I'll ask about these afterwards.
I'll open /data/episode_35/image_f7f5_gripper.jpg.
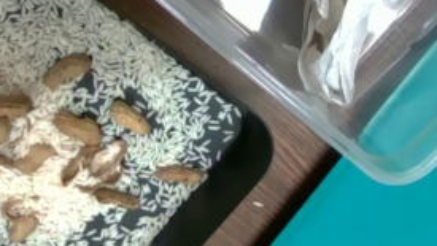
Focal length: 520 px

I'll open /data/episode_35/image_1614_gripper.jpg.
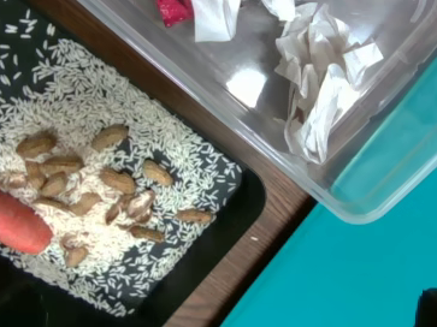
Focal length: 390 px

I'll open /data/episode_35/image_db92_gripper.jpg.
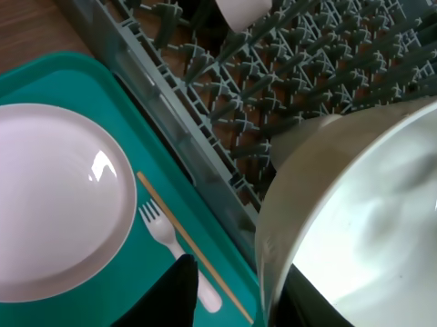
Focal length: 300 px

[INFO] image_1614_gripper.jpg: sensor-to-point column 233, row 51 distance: 0.276 meters
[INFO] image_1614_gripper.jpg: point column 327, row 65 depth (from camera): 0.226 meters
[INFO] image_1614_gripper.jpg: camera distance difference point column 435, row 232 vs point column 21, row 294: 0.254 meters
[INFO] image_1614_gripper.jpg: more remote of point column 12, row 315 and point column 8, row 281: point column 8, row 281
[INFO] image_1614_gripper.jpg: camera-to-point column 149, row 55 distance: 0.178 meters
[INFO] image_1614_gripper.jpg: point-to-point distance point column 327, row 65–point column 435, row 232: 0.211 meters
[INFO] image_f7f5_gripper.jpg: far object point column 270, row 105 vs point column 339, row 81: point column 270, row 105
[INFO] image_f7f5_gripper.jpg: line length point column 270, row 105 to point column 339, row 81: 0.065 meters
